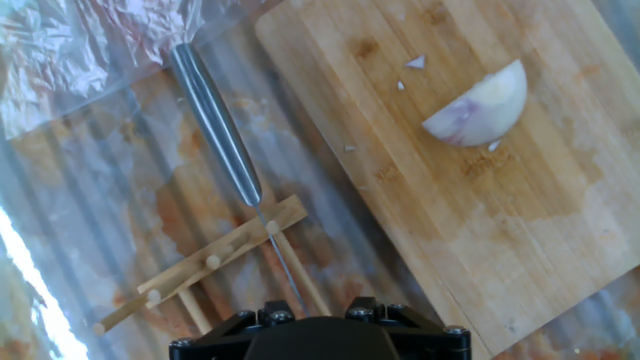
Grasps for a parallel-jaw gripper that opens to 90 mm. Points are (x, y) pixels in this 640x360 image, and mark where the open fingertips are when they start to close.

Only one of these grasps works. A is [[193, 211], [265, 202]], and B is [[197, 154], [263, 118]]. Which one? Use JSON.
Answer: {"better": "B", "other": "finger_hits_object"}

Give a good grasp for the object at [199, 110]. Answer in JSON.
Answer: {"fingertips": [[200, 142], [252, 114]]}

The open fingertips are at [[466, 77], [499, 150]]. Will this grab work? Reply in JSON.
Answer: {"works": true}

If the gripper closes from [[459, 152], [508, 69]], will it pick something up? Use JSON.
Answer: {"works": false, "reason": "slips"}

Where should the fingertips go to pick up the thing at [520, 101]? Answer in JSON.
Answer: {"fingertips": [[462, 79], [506, 148]]}

